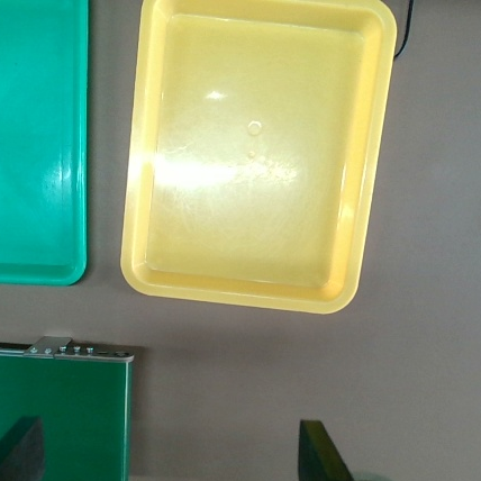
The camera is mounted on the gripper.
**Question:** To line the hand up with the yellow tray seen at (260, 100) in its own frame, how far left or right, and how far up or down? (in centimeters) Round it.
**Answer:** The gripper should go 8 cm to the right and 21 cm up.

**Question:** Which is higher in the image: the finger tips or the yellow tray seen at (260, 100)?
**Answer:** In the image, the yellow tray seen at (260, 100) appears higher than the finger tips.

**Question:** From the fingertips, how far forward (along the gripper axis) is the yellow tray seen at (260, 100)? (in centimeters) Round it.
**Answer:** 34 cm in the pointing direction.

